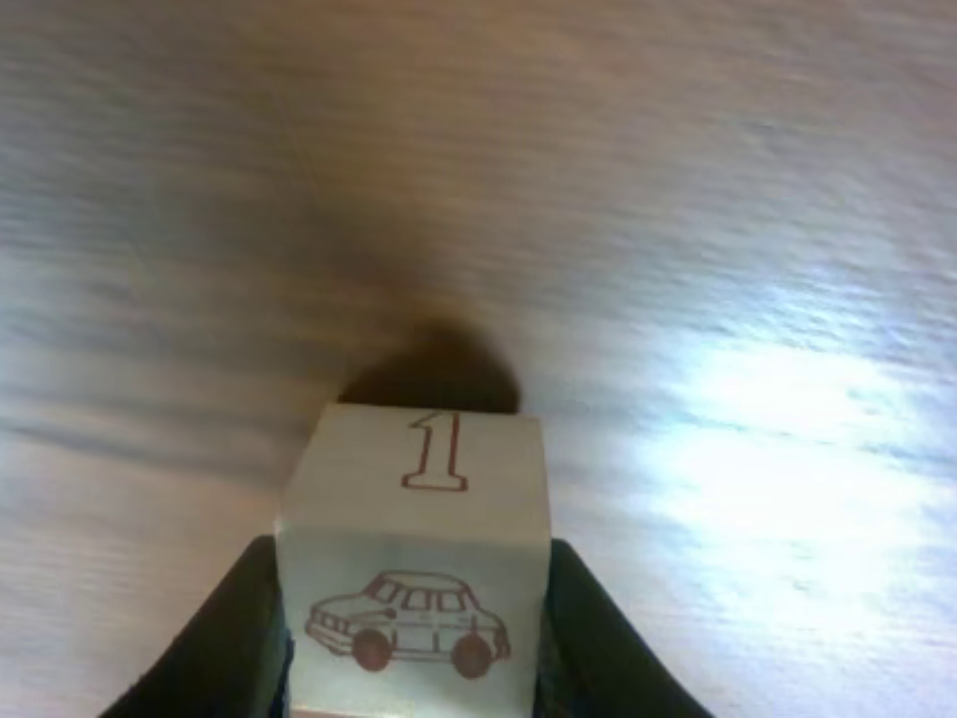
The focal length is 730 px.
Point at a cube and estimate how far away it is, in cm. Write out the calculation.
Pixel: (411, 528)
Endpoints: (278, 559), (547, 562)
Span in pixels = √((547 - 278)² + (562 - 559)²) = 269 px
Physical span ≈ 3.0 cm
Depth = focal length × physical span / span in pixels = 730 × 3.0 / 269 = 8.1 cm
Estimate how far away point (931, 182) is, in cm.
9.1
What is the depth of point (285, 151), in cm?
8.9
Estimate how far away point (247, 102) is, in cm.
8.6
